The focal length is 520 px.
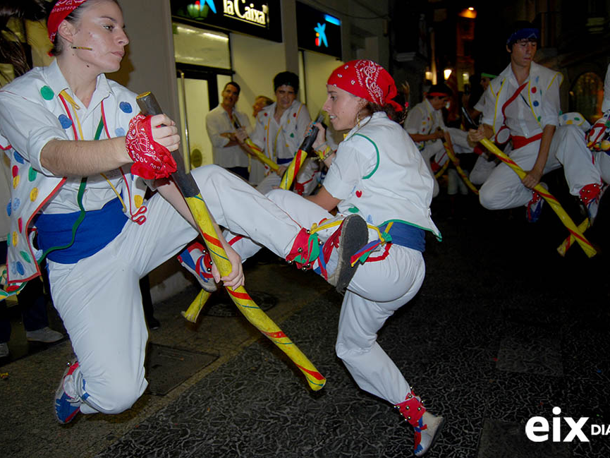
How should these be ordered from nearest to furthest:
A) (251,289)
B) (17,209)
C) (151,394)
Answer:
(17,209)
(151,394)
(251,289)

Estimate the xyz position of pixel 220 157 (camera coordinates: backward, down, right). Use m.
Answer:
(-6.98, -0.96, -1.14)

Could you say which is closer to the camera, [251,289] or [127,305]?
[127,305]

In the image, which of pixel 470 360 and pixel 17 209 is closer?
pixel 17 209

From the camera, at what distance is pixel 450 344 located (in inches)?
155

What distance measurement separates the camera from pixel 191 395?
130 inches

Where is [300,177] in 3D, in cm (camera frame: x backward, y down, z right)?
(-627, -62, -5)

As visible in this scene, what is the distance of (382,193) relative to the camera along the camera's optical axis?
252cm

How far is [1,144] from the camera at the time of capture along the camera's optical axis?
7.20 ft

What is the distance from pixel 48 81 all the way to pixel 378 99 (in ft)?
5.16

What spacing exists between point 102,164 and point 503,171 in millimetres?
4374

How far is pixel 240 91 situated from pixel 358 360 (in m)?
6.63

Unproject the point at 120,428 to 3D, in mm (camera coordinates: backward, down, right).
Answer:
(-2984, 1154, -1069)

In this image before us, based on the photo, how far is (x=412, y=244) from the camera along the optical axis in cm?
252

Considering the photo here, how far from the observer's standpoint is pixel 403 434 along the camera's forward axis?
112 inches

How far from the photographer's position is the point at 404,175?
2.52 meters

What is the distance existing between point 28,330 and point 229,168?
3491mm

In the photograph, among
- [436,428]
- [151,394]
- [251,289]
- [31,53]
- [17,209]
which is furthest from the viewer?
[251,289]

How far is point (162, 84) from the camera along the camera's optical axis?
507cm

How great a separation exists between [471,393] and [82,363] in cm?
228

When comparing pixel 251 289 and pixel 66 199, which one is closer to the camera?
pixel 66 199

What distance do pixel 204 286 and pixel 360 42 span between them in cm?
1152

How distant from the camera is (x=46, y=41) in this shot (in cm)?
440
